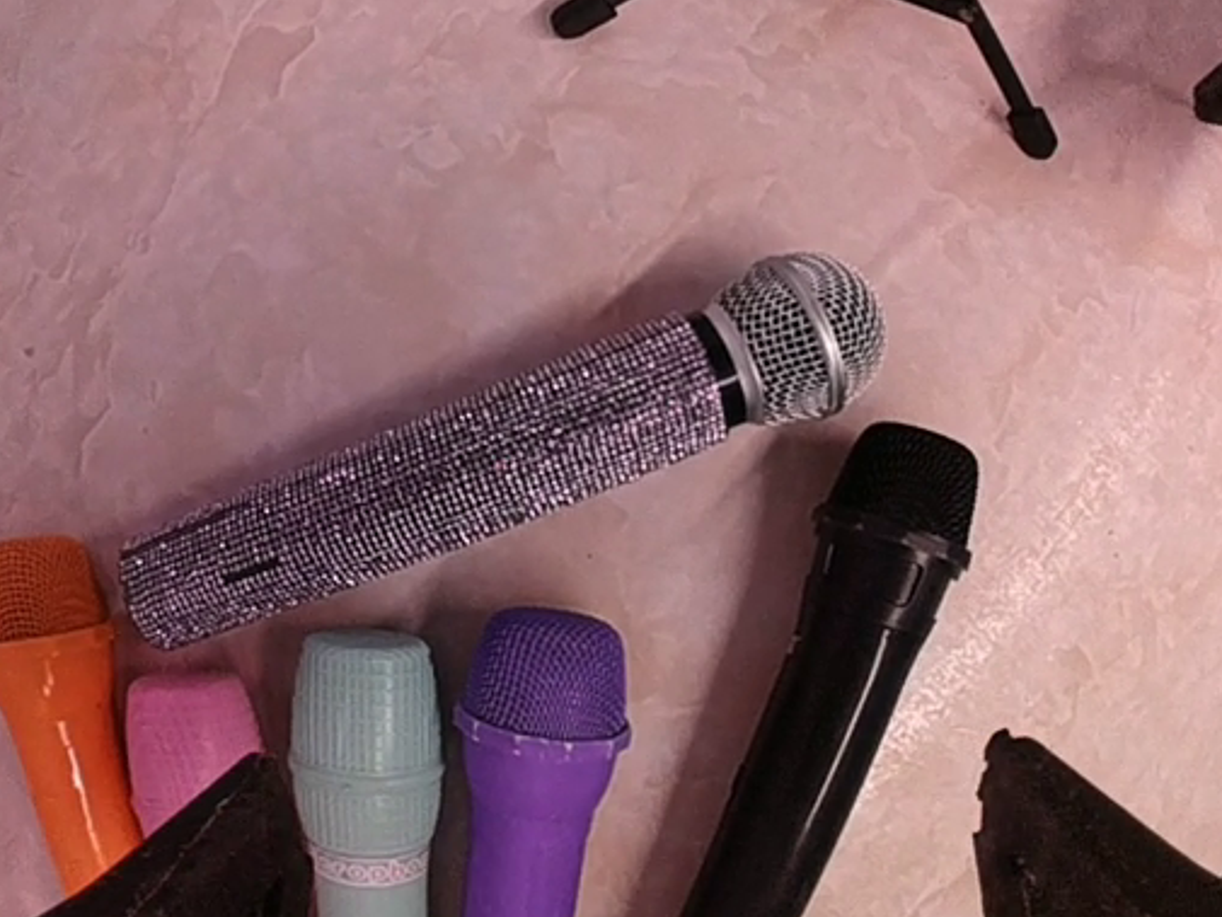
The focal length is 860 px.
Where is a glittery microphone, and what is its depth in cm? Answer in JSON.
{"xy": [785, 347], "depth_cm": 23.1}
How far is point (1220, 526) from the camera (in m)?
0.285
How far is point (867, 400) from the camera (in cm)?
27.9
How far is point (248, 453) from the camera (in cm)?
25.6
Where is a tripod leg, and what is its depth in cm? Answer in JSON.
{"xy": [1032, 129], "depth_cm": 29.4}
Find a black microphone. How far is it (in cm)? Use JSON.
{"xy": [894, 523], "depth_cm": 22.5}
